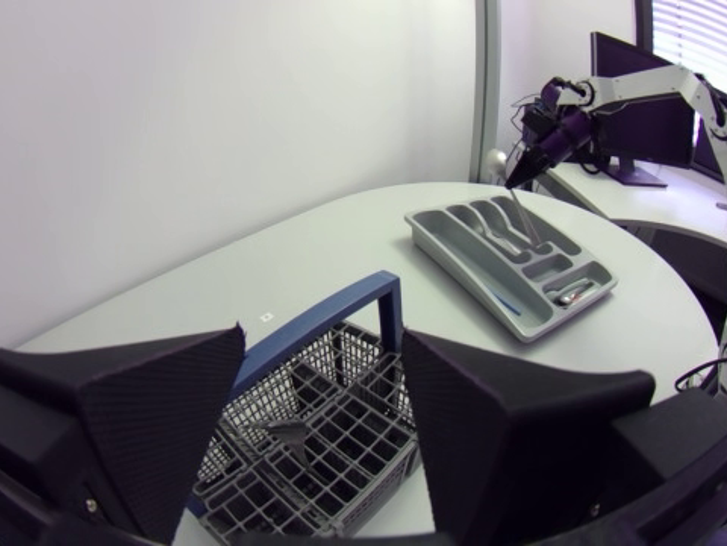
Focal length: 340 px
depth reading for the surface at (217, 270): 629 mm
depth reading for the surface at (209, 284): 593 mm
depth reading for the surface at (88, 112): 398 mm
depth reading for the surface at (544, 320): 477 mm
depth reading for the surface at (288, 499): 203 mm
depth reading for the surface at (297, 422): 190 mm
